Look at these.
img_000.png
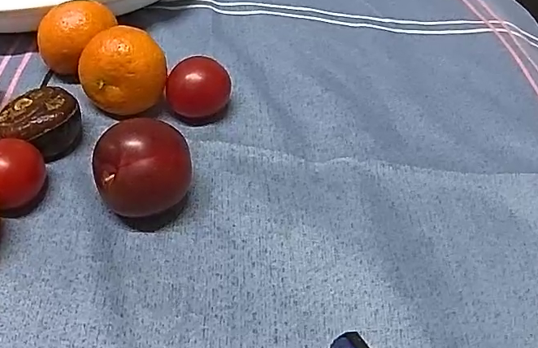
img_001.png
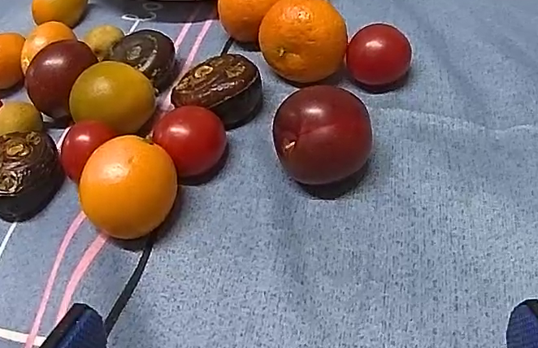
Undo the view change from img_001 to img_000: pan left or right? Left.
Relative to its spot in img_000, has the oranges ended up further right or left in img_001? Right.
